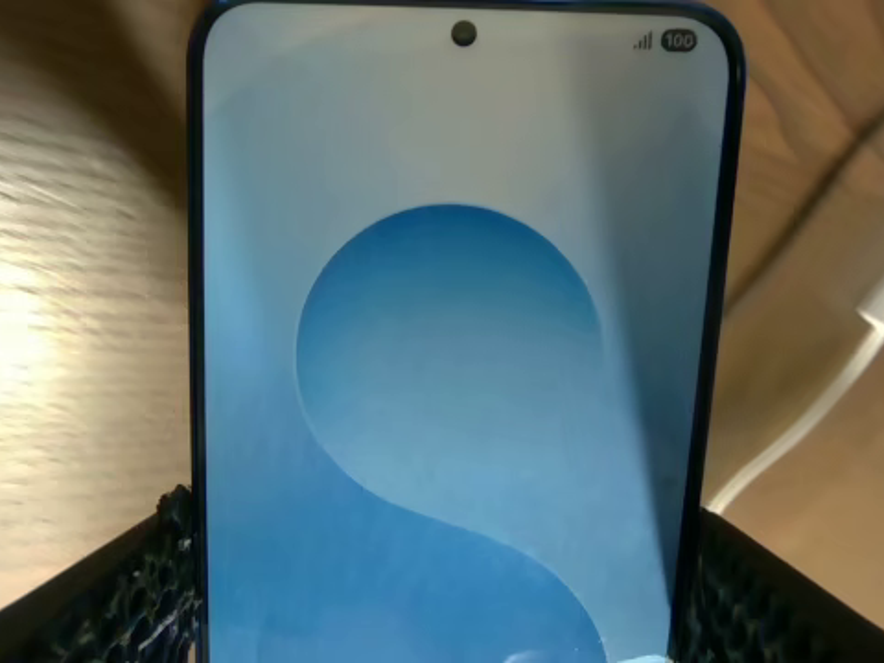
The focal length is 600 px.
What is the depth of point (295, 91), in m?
0.080
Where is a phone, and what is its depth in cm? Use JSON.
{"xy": [463, 157], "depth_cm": 8.1}
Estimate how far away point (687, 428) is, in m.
0.086
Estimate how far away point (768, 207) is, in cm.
24.6
